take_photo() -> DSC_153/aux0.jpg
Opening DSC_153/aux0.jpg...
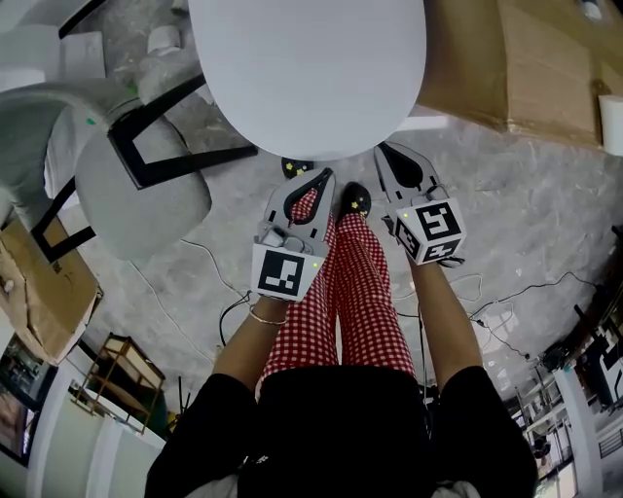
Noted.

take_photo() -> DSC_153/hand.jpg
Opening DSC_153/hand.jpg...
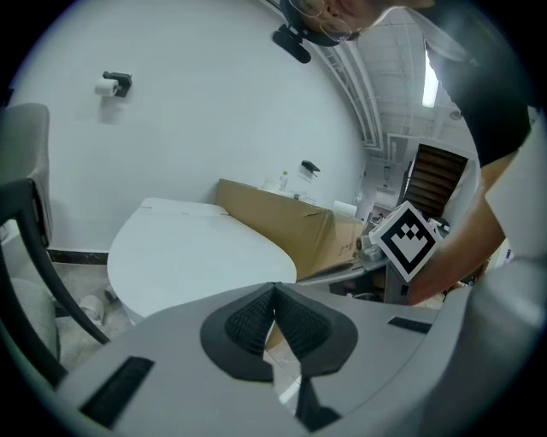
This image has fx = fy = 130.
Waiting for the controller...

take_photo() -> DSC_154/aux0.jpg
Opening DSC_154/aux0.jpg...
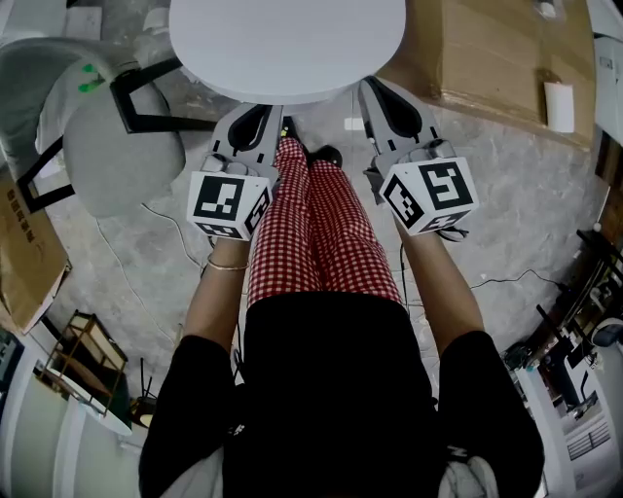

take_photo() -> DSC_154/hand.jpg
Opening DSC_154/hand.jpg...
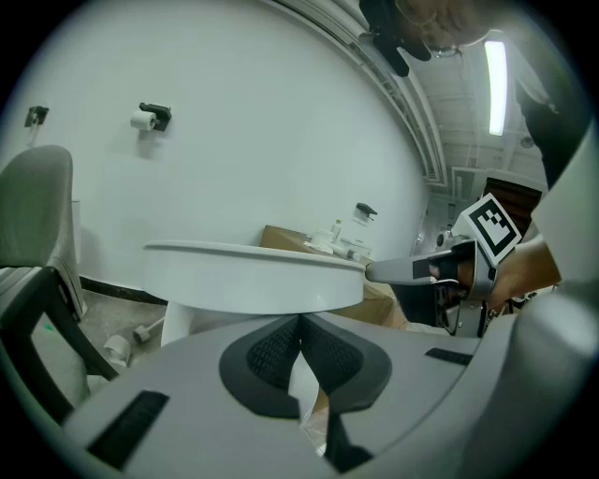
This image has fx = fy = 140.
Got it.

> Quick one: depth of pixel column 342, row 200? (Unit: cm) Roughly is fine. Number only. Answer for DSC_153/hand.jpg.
256
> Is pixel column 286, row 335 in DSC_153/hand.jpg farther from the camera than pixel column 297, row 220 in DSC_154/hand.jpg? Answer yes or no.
no
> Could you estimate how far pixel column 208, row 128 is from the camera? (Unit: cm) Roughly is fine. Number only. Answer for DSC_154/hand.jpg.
57
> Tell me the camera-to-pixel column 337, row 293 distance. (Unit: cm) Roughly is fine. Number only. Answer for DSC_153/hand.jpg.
13
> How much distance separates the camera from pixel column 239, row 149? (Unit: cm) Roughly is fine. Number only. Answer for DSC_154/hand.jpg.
69
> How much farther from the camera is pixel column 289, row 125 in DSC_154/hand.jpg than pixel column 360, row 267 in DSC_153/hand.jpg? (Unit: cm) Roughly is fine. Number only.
65
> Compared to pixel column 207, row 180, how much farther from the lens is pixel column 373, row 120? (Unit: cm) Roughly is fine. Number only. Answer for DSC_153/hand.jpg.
85
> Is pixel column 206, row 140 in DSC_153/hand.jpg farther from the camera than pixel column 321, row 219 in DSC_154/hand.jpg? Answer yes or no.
no
